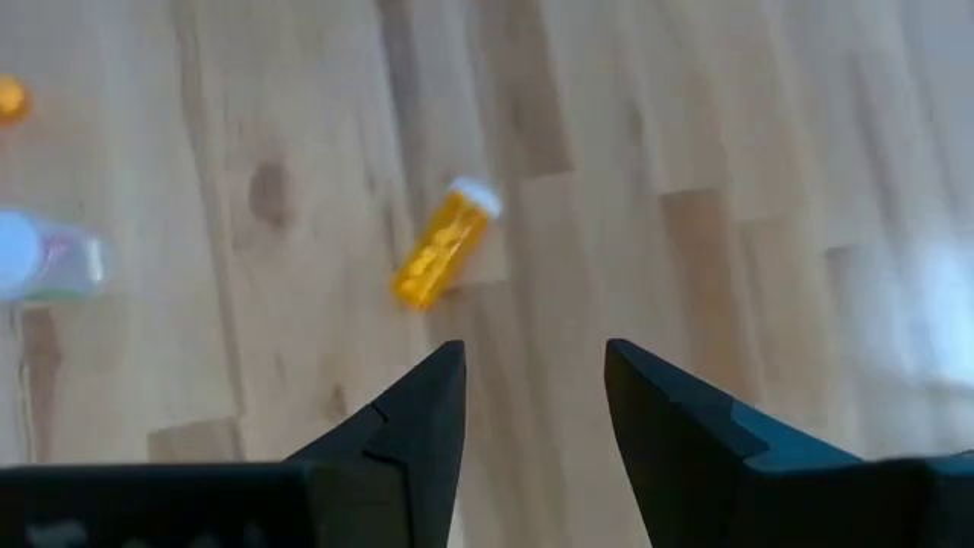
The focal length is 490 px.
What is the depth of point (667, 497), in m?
0.077
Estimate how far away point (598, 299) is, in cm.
25.5
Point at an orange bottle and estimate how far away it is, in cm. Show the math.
Pixel: (472, 207)
Opposite edges: (426, 229), (466, 258)
Span in pixels = √((466 − 426)² + (258 − 229)²) = 49 px
Real span ≈ 2.3 cm
Distance = focal length × real span / span in pixels = 490 × 2.3 / 49 = 23.0 cm
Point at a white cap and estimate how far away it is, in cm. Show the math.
Pixel: (22, 245)
Opposite edges: (21, 213), (21, 296)
Span in pixels = 296 − 213 = 83 px
Real span ≈ 3.1 cm
Distance = focal length × real span / span in pixels = 490 × 3.1 / 83 = 18.3 cm
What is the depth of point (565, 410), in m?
0.247
